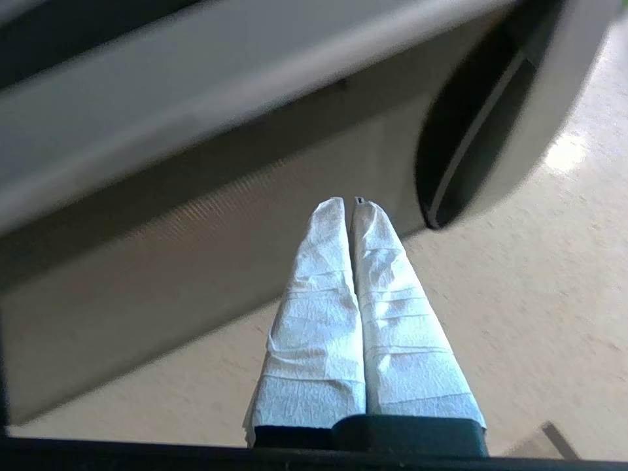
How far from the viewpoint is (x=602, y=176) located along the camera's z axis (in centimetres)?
39.9

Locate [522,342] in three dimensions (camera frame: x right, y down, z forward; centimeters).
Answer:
(17.5, 9.0, 35.6)

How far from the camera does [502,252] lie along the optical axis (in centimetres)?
38.0

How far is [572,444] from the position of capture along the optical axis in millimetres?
332

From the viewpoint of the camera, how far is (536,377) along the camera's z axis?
0.348 meters

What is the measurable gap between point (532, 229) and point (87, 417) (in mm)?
425

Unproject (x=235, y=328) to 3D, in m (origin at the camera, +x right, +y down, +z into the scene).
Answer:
(-0.070, 0.081, 0.370)

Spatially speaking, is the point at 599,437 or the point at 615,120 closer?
the point at 599,437

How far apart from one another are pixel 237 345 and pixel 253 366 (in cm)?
2.3

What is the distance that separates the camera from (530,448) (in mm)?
328

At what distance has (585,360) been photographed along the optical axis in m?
0.350

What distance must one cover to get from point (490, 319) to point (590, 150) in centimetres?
19.7

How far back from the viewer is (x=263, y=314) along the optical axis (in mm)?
371

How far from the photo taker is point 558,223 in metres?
0.386

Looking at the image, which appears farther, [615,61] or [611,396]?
[615,61]

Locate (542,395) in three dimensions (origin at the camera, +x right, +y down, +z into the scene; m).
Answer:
(0.185, 0.130, 0.343)

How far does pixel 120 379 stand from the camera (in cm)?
35.9

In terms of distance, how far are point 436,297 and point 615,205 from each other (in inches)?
7.49

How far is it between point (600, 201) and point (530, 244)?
0.080 m

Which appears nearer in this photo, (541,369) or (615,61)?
(541,369)

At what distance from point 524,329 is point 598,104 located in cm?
24.3
